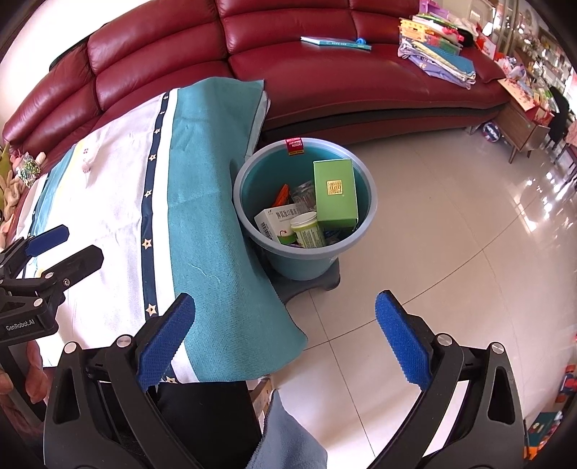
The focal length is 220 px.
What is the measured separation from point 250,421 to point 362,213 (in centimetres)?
36.1

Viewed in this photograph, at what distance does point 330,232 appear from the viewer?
0.37m

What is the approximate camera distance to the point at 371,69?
1.958ft

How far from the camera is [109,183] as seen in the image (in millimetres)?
319

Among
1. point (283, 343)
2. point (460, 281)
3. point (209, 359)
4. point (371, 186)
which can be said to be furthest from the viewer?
point (460, 281)

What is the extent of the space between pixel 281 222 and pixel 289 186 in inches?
4.48

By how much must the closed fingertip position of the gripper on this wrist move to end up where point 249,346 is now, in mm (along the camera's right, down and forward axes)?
(-38, 79, 73)

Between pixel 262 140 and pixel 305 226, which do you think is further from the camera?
pixel 262 140

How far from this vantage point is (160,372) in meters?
0.07

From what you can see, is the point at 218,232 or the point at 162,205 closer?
the point at 218,232

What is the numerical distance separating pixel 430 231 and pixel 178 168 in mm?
872

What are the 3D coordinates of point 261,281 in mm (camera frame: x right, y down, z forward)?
(-34, 70, 308)

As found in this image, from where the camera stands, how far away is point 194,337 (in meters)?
0.20

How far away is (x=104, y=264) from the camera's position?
0.24m

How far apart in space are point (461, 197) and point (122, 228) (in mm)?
1240

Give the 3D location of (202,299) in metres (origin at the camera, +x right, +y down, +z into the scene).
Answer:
(-0.089, 0.072, 0.218)

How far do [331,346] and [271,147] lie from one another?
578 mm

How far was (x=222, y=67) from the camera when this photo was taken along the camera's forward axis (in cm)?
72.1

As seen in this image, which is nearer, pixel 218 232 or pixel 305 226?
pixel 218 232

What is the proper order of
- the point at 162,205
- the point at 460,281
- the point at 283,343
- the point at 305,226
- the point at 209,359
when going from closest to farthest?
the point at 209,359 < the point at 283,343 < the point at 162,205 < the point at 305,226 < the point at 460,281

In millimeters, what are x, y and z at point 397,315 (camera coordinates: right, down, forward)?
(49, 36, 83)

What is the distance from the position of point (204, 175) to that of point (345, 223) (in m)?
0.21

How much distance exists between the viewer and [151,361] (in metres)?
0.06

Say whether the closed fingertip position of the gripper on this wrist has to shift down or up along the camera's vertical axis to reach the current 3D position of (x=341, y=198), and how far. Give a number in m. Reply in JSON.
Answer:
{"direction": "up", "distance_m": 0.084}

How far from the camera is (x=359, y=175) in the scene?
1.206ft

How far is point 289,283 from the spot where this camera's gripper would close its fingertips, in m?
0.43

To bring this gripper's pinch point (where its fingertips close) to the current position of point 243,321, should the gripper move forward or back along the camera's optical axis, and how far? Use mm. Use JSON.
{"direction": "forward", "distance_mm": 83}
